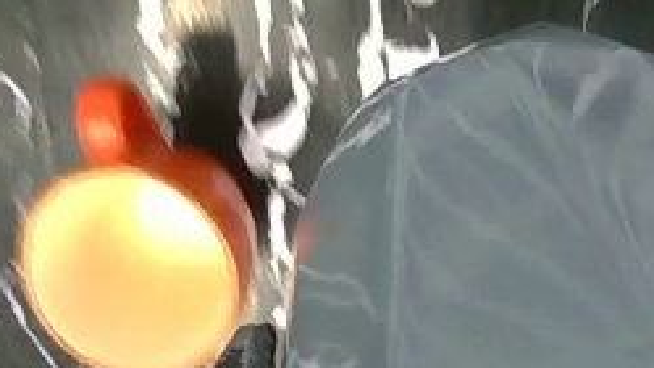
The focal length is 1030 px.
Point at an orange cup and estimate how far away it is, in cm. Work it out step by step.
Location: (137, 245)
Opposite edges: (41, 195), (248, 286)
Span in the image = √((248 - 41)² + (286 - 195)²) = 226 px
Actual span ≈ 6.2 cm
Depth = focal length · actual span / span in the image = 1030 · 6.2 / 226 = 28.3 cm
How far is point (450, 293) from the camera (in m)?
0.102
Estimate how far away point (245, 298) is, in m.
0.287
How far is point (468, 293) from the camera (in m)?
0.101
